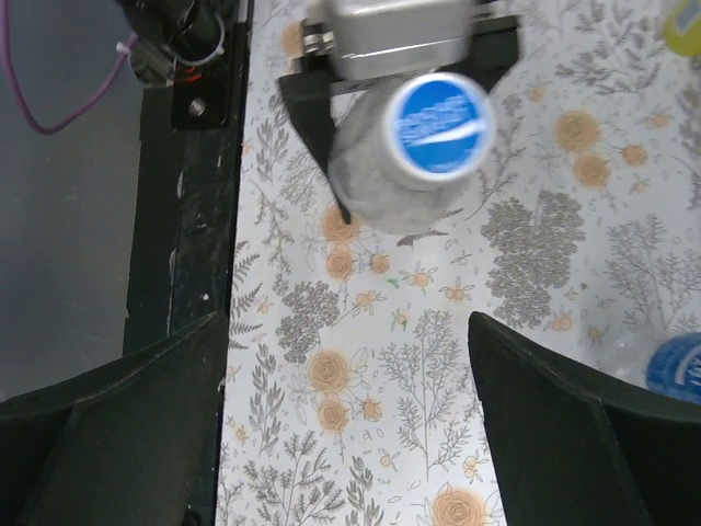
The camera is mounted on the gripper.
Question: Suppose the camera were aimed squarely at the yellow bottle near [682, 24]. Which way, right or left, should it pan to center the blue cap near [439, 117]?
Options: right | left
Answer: left

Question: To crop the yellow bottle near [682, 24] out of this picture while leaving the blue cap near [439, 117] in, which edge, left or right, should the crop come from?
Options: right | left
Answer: right

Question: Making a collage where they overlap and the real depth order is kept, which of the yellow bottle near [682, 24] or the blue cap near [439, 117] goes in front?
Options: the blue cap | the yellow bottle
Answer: the blue cap

